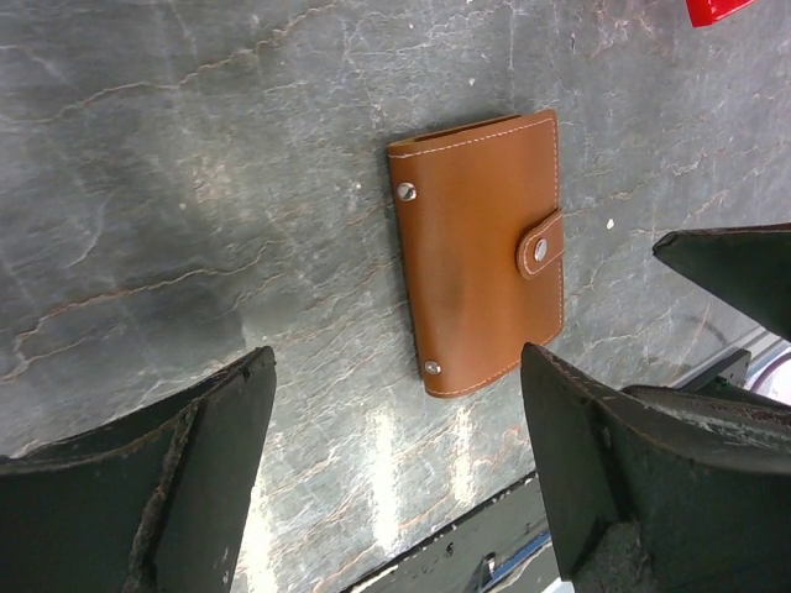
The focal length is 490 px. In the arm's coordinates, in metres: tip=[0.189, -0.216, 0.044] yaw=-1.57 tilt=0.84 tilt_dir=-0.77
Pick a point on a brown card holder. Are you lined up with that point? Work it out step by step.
Brown card holder: pixel (473, 185)
Going straight down, the gripper lands at: (334, 327)
Gap right in the picture ≈ 0.048 m
Gap up in the picture ≈ 0.050 m
Picture right, in the arm's axes = (cos(yaw), sin(yaw)) = (cos(-1.57), sin(-1.57)) = (0.001, -1.000)
Picture up, in the arm's axes = (-sin(yaw), cos(yaw)) = (1.000, 0.001)
Move = gap right * picture right + gap up * picture up = 0.048 * (0.001, -1.000) + 0.050 * (1.000, 0.001) = (0.050, -0.048) m
New position = tip + move = (0.189, -0.216) + (0.050, -0.048) = (0.239, -0.264) m
Length of the move = sqrt(0.050^2 + (-0.048)^2) = 0.069 m
Lined up (within 0.02 m)? 0.069 >= 0.02, so no
